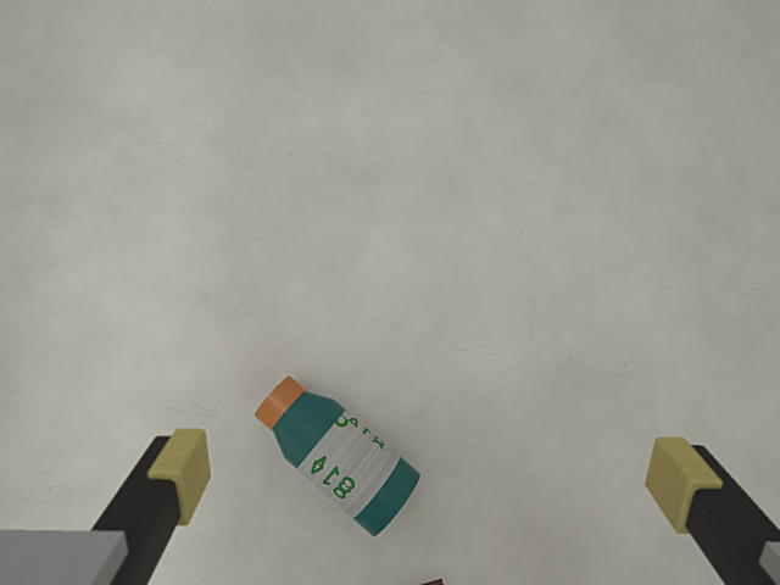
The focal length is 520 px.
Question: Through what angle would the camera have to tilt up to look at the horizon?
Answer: 81 deg

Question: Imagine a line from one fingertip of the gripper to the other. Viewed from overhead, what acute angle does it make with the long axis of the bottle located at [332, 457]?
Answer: 39 deg

